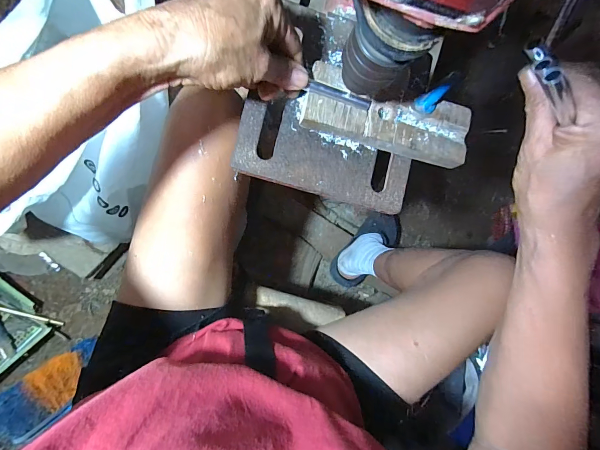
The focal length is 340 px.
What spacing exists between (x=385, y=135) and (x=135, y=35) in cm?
19.9

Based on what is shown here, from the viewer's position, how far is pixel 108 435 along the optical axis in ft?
0.616

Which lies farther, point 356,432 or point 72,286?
point 72,286

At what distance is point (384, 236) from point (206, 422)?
750 mm

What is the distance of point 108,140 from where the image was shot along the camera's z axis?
1.298 feet

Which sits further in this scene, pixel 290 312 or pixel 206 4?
pixel 290 312

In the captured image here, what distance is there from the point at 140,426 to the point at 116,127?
322 mm

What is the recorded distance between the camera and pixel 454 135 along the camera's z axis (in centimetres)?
31.6

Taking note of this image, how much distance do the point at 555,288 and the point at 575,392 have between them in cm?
8.4

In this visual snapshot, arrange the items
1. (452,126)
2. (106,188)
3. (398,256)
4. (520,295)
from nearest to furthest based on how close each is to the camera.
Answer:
(520,295), (452,126), (106,188), (398,256)

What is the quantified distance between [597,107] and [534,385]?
208 mm

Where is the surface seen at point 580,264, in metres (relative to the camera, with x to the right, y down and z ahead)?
(0.203, 0.029, 0.254)

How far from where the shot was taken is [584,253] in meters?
0.252

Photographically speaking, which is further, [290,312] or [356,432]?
[290,312]

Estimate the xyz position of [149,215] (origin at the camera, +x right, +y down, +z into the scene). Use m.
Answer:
(-0.162, -0.010, 0.359)

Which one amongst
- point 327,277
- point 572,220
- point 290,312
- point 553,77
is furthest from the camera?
point 327,277

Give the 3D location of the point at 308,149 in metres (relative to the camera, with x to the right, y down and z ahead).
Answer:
(0.007, -0.066, 0.302)

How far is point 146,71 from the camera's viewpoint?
0.648ft

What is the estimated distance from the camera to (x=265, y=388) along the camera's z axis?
0.946 feet

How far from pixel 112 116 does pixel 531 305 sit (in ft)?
1.108

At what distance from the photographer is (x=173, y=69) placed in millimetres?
203

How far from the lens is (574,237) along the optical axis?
0.247 m

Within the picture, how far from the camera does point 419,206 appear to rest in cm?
109.7
